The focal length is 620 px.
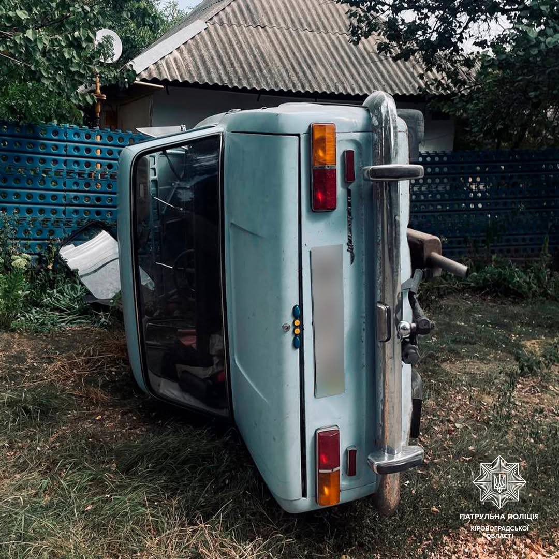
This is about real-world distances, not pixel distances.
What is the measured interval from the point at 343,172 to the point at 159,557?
1.79 metres

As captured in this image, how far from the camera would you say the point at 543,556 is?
9.62ft

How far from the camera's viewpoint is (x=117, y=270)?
21.7ft

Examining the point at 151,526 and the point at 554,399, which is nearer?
the point at 151,526

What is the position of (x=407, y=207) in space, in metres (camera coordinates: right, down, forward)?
(0.56, -0.31, 2.71)

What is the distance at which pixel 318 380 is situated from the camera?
102 inches

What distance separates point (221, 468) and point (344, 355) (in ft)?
3.55

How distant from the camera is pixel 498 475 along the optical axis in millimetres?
3467

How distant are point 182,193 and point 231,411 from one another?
1.19 meters

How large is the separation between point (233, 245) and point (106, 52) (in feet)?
17.1

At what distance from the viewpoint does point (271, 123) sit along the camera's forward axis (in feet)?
8.38

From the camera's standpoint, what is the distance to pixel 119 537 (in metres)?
2.73

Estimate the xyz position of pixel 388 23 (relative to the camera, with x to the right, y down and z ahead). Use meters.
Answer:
(1.50, -3.52, 8.53)

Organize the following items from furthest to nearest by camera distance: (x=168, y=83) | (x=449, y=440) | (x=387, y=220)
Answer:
1. (x=168, y=83)
2. (x=449, y=440)
3. (x=387, y=220)

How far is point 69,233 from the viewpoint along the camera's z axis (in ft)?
23.4

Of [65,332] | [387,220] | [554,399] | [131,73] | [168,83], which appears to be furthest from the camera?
[168,83]

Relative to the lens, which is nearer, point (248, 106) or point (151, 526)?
point (151, 526)

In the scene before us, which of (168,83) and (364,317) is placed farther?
(168,83)

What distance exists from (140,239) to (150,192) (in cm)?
27

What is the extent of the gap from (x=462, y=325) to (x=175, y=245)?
413cm

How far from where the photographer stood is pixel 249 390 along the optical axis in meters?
2.92

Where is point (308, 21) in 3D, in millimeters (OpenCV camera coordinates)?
(676, -5968, 14336)

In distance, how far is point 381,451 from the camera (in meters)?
2.61
